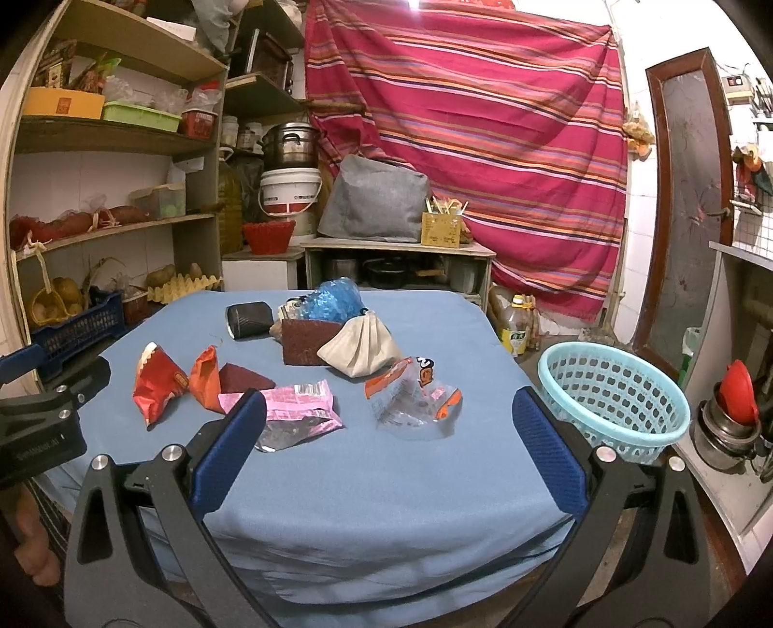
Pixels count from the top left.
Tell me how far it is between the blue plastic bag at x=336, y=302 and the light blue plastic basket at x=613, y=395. roughly 0.489 m
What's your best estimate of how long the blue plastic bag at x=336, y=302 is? I'd guess 0.089 m.
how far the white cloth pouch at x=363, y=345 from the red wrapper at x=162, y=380 The distance is about 0.258 m.
